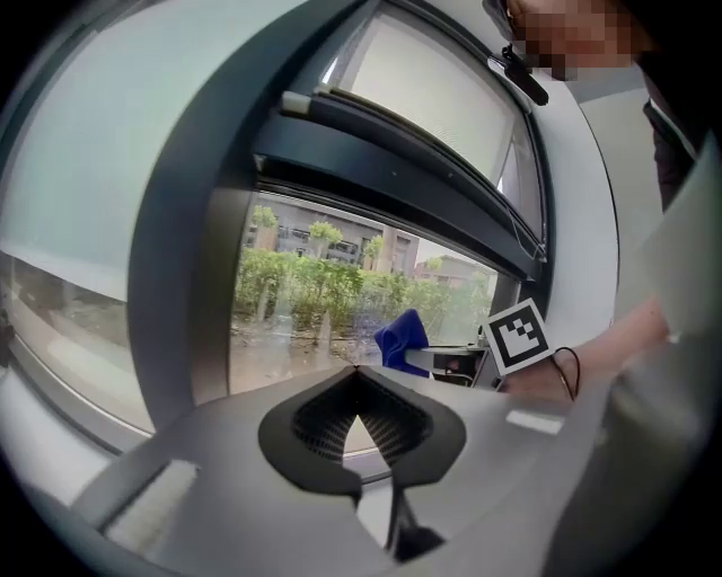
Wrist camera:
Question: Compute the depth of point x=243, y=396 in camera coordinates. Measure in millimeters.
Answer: 62 mm

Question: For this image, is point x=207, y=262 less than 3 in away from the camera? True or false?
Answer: false

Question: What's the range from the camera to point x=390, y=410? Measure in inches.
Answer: 2.9 in

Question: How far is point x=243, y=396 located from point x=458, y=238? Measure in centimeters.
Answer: 37.2 cm

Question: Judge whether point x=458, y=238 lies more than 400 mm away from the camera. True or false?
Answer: false

